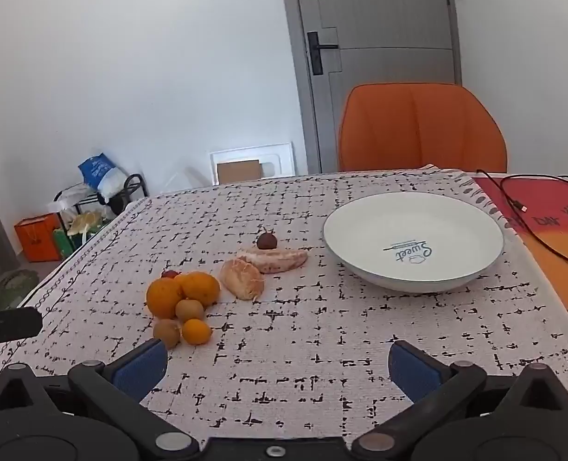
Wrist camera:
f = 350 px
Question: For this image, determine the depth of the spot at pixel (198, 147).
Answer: It's about 192.5 centimetres away.

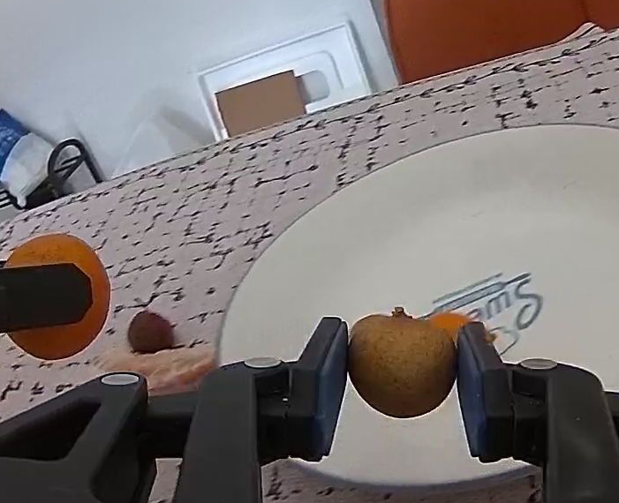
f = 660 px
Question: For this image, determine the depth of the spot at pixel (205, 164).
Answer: It's about 56.3 centimetres away.

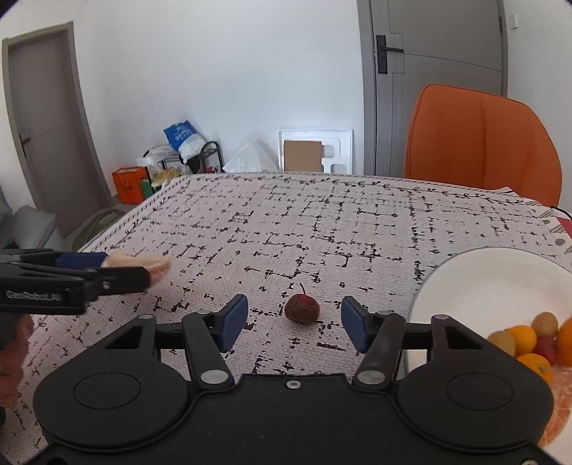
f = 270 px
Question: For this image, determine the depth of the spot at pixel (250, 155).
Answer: It's about 158.6 centimetres away.

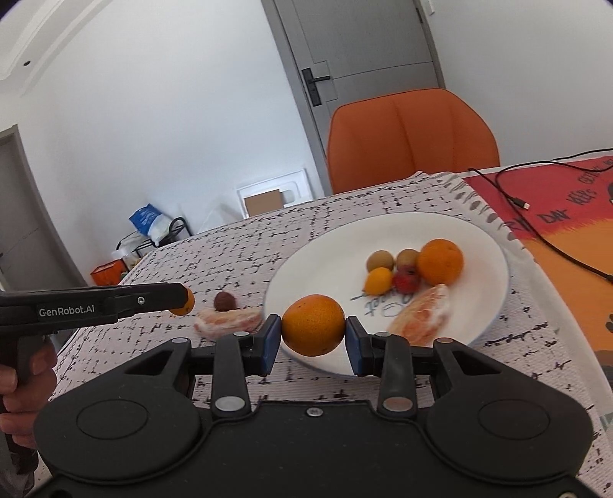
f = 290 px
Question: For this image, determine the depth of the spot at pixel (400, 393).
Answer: It's about 6.1 centimetres away.

